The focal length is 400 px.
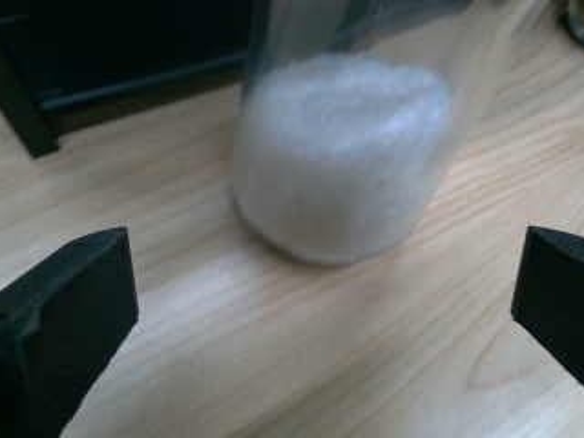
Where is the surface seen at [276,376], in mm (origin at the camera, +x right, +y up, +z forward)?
(-5, -52, 131)

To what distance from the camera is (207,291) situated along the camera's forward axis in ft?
0.466

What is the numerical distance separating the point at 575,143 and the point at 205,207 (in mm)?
194

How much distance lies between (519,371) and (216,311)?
0.110 meters

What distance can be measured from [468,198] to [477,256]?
3.0 cm

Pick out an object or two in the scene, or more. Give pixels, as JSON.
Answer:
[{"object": "white jar", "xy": [345, 156]}]

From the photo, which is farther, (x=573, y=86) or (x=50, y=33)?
(x=573, y=86)

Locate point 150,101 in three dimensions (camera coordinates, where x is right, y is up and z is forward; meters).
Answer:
(-0.065, 0.054, 0.181)

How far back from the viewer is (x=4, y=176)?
0.498 feet

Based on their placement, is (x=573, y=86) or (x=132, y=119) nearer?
(x=132, y=119)

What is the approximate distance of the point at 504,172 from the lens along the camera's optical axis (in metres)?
0.192

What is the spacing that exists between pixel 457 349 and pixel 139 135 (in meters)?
0.154

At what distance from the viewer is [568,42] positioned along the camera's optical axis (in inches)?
10.32

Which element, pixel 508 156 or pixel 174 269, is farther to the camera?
pixel 508 156

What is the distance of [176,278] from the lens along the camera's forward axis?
14.2 cm

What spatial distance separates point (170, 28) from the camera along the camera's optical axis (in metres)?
0.169

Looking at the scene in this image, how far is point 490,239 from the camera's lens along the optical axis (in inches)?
6.71

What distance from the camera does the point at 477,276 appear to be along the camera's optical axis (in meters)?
0.160
